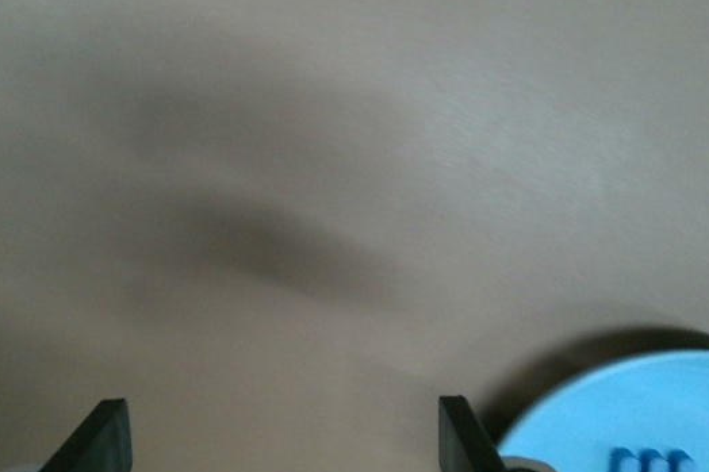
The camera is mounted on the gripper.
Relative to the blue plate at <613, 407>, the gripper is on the left.
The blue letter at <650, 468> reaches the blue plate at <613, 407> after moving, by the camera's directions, 1.8cm to the left, 3.0cm up and 0.0cm forward.
